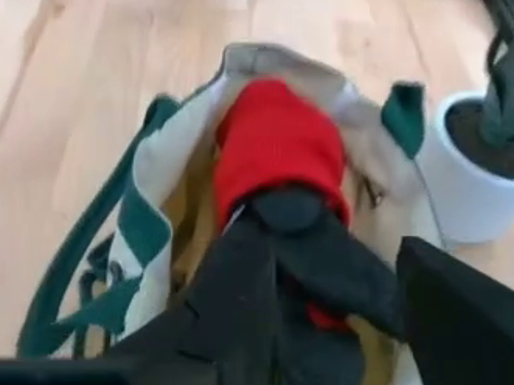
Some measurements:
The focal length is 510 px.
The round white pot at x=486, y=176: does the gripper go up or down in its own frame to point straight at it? Move down.
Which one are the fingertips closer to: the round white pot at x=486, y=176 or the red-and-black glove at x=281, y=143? Looks like the red-and-black glove.
